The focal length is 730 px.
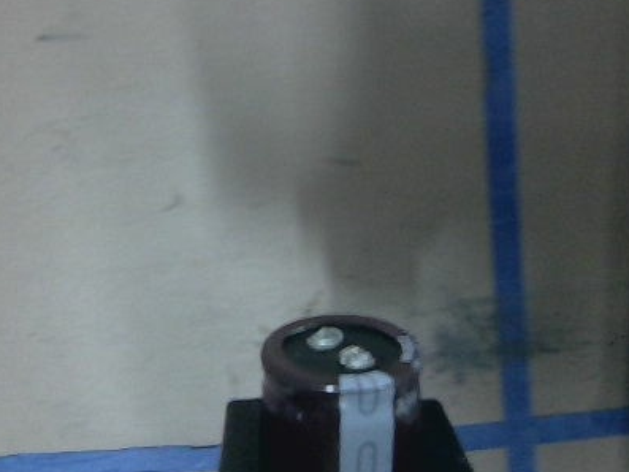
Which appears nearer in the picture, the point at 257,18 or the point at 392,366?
the point at 392,366

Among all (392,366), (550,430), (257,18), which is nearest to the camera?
(392,366)

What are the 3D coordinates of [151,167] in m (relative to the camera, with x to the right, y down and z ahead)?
(-0.057, -0.024, 0.253)

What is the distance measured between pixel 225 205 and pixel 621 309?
138 mm

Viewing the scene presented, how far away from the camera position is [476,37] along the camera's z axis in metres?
0.240

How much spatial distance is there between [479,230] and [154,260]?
0.372 ft

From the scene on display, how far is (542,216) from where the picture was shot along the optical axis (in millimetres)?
249

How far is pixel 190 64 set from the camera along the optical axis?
0.803ft

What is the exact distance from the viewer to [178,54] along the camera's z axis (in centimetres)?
24.4

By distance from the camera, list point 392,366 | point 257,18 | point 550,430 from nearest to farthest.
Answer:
point 392,366 < point 257,18 < point 550,430

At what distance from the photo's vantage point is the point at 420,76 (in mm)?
244

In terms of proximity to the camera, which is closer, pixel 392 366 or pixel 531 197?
pixel 392 366

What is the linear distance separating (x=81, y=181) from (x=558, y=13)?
17.1cm

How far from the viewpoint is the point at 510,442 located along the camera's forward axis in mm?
266

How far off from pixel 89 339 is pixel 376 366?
15.7 centimetres

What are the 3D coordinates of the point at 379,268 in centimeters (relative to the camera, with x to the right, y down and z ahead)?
(2.2, 1.1, 25.8)

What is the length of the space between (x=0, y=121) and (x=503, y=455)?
0.694 ft

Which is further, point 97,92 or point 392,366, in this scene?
point 97,92

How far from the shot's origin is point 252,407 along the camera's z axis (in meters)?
0.157

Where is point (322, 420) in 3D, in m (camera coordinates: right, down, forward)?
(0.001, 0.033, 0.135)

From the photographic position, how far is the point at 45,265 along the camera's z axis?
261mm

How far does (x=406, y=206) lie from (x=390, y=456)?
0.126 meters

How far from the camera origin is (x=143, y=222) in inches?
10.11
